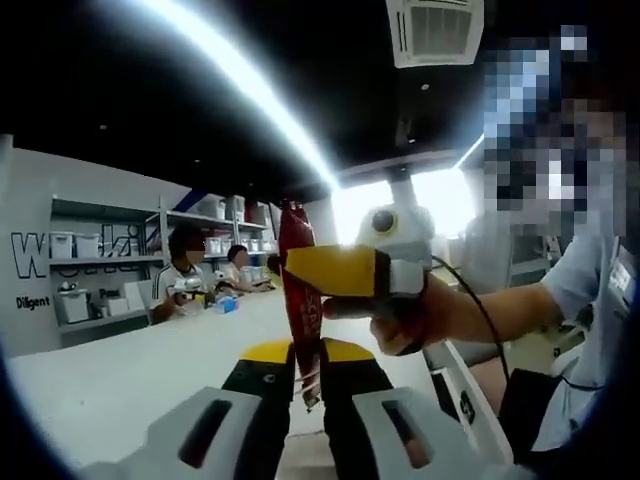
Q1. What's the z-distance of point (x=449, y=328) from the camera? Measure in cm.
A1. 17.6 cm

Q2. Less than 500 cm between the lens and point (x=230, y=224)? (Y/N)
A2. Y

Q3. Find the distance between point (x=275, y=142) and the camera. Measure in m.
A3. 2.718 m

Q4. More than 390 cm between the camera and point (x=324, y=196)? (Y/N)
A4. Y

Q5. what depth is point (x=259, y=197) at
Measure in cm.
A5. 451.5 cm

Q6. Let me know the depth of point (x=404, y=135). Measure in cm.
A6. 302.4 cm

